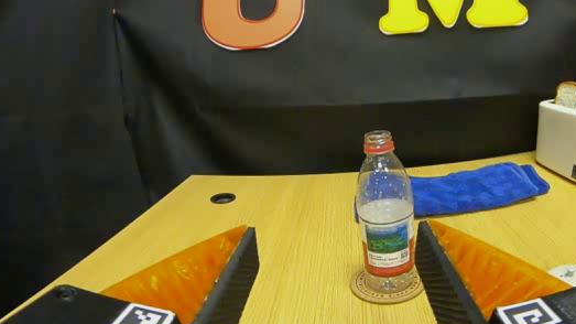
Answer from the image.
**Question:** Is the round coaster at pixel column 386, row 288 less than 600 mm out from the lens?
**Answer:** yep

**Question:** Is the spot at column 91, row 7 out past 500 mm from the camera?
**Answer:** yep

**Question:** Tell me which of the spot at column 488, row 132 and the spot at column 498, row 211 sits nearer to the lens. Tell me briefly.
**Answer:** Going with the spot at column 498, row 211.

